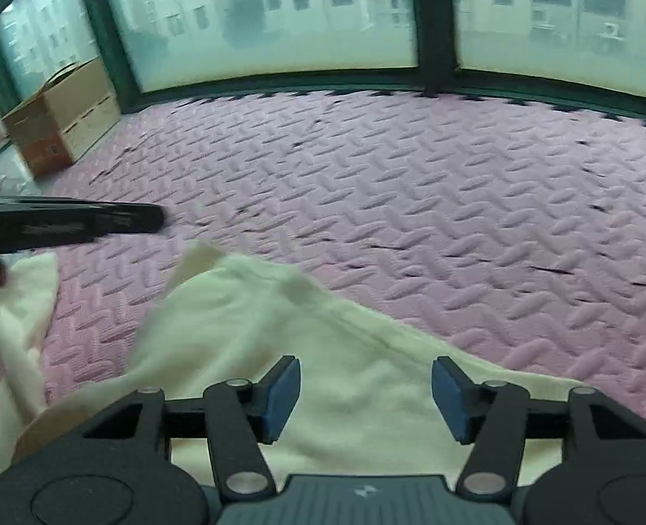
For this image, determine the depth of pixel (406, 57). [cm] approximately 49.2 cm
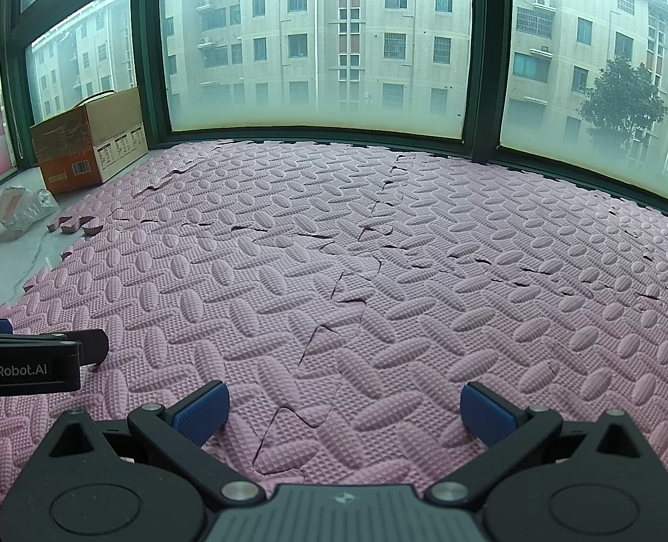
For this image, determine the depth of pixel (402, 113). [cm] approximately 52.4 cm
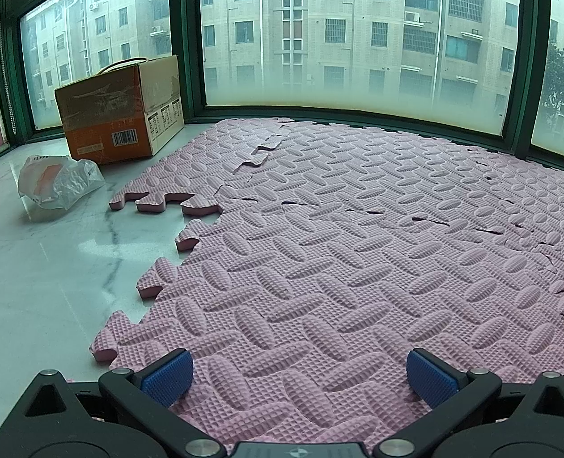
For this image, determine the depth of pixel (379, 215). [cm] approximately 27.5 cm
